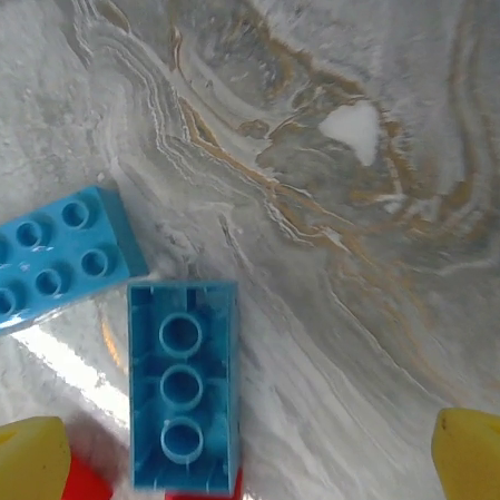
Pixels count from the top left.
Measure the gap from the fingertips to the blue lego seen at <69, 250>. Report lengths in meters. About 0.082 meters.
